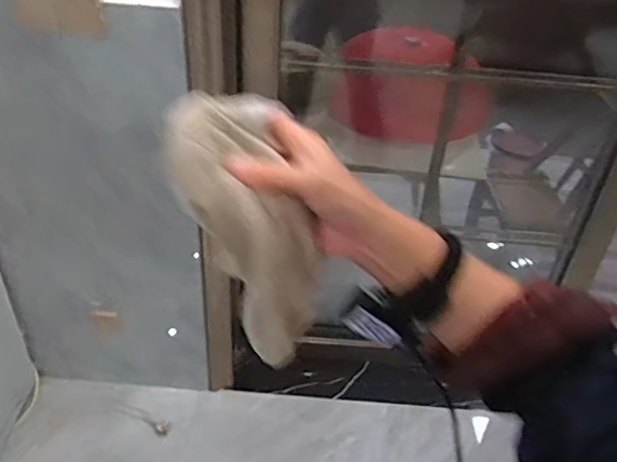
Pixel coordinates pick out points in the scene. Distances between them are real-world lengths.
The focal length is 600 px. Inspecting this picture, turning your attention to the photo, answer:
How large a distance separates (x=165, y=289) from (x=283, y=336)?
133.2 cm

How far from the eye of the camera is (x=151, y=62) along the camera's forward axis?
1.227 metres

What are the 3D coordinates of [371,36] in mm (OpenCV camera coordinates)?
(282, -871, 2677)

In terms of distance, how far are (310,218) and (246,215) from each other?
51 millimetres

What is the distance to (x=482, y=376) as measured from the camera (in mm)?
487

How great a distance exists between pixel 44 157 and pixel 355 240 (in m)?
1.183

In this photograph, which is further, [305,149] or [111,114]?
[111,114]

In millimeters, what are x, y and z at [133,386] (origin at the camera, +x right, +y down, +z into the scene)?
(-575, 512, 1965)

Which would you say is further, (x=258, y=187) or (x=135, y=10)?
(x=135, y=10)

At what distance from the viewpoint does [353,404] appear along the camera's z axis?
2.045 meters

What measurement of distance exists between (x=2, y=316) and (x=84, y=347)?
26.4cm

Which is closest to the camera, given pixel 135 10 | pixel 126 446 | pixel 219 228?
pixel 219 228

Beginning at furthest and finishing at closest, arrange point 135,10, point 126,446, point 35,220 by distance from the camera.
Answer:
point 126,446 → point 35,220 → point 135,10

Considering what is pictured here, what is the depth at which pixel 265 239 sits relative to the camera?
1.450 ft

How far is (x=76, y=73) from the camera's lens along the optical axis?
4.188ft

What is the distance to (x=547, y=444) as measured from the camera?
46.3 centimetres

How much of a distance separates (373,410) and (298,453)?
0.320 meters

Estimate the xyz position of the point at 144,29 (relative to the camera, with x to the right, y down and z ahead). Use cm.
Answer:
(-32.5, -39.7, 118.2)

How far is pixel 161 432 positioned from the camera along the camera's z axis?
185.8 centimetres

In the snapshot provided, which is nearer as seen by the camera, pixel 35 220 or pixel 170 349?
pixel 35 220

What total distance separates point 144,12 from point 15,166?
1.826 feet

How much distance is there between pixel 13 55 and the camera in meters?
1.266

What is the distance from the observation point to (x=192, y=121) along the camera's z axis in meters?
0.437
